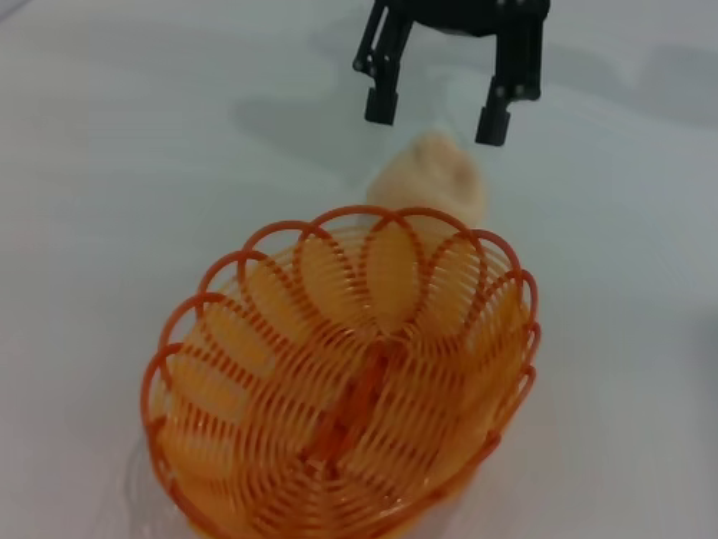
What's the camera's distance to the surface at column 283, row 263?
36.4 cm, roughly.

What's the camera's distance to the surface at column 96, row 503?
31.9 cm, roughly.

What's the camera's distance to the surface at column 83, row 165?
49.9 cm, roughly.

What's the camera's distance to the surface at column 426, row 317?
37.6 cm, roughly.

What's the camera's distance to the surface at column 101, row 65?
59.8 cm, roughly.

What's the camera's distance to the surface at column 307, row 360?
35.9 cm, roughly.

